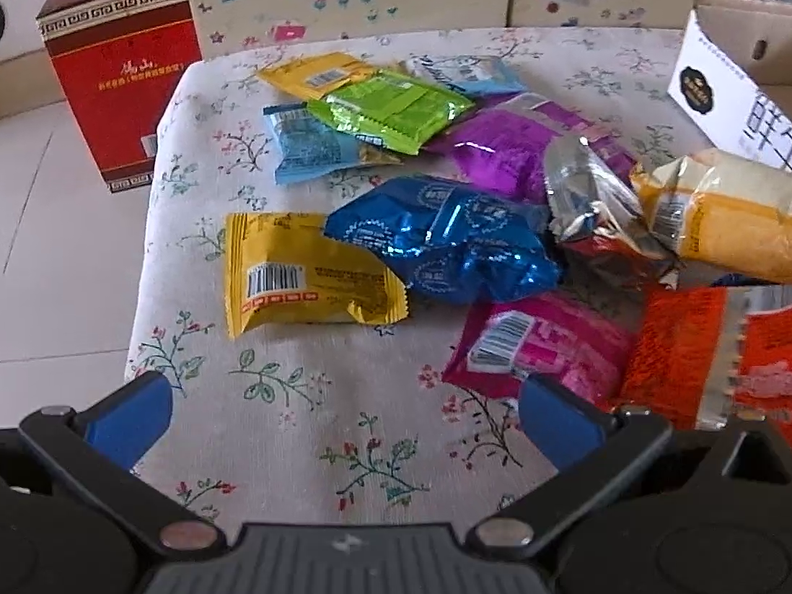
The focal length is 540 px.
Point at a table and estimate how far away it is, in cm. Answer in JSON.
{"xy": [281, 437], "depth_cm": 20.6}
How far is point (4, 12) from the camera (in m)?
0.761
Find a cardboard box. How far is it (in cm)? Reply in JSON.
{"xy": [786, 84], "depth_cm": 34.8}
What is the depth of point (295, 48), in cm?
42.1
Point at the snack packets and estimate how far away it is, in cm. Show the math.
Position in the image: (447, 242)
Opposite edges: (336, 210), (562, 272)
Span in the image = sqrt((562 - 336)^2 + (272 - 210)^2) = 234 px
Physical span: about 9.1 cm
Distance = focal length * physical span / span in the image = 540 * 9.1 / 234 = 21.0 cm
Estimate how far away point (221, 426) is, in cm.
21.1
